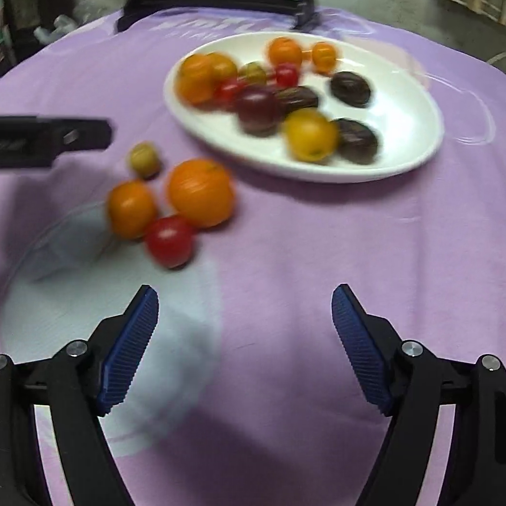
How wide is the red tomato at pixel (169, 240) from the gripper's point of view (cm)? about 2.9 centimetres
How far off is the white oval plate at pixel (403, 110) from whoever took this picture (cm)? about 26.2 centimetres
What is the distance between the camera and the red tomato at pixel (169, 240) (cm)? about 15.6 centimetres
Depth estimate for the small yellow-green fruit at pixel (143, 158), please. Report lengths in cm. about 20.0 centimetres
